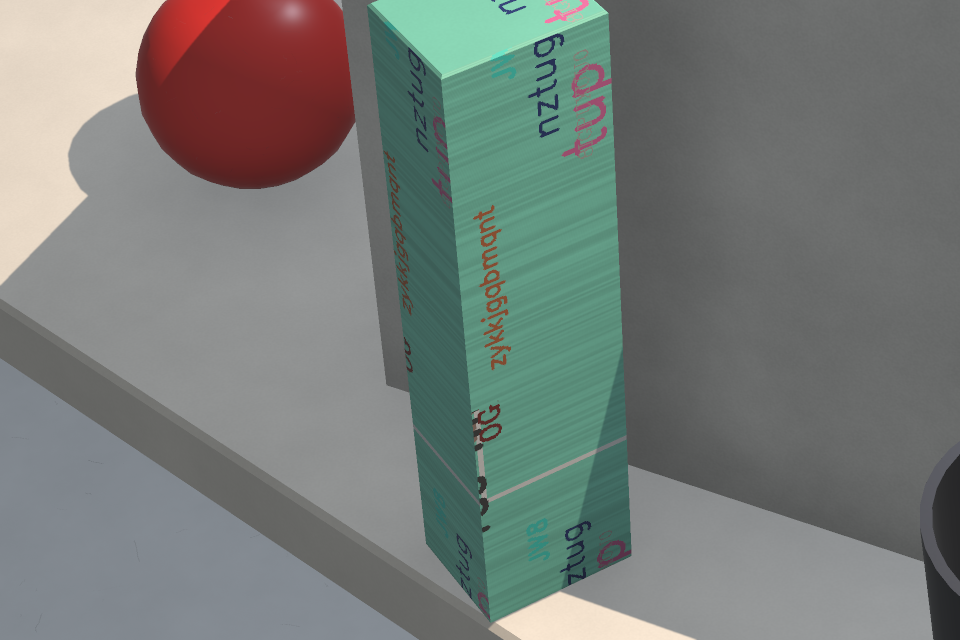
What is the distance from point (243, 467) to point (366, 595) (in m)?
0.055

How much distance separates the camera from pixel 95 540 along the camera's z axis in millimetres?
2043

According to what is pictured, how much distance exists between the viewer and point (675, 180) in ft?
2.585

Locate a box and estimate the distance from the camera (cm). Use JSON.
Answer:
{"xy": [508, 285], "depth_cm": 75.1}

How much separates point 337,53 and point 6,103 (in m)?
0.145

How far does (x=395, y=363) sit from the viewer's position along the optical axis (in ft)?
2.939

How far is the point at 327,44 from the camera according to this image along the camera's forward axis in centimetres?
94.6

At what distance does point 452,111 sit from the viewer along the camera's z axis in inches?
27.81

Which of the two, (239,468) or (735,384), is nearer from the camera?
(735,384)

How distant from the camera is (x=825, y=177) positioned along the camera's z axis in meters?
0.760

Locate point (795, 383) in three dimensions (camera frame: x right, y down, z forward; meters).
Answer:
(0.088, 0.018, 0.814)

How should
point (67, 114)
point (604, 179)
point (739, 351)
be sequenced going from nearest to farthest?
1. point (604, 179)
2. point (739, 351)
3. point (67, 114)

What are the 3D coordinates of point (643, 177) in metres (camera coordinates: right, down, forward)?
(0.045, -0.039, 0.793)

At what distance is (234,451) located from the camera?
2.909 feet

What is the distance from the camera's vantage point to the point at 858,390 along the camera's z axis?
2.636 ft

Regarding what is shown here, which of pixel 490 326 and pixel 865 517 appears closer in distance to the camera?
pixel 490 326

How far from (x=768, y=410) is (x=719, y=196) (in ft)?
0.246

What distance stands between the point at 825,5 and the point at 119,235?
1.061 feet
